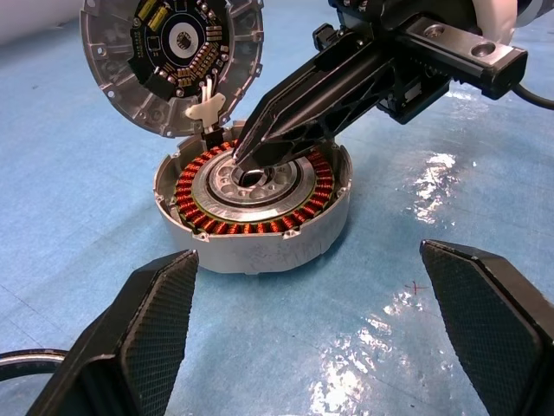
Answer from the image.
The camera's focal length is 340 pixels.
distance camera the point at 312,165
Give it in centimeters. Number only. 17
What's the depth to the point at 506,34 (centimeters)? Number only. 13
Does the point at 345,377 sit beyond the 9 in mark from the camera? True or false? false
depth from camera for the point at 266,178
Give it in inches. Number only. 6
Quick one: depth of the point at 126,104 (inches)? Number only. 6
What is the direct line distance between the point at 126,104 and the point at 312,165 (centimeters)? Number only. 9
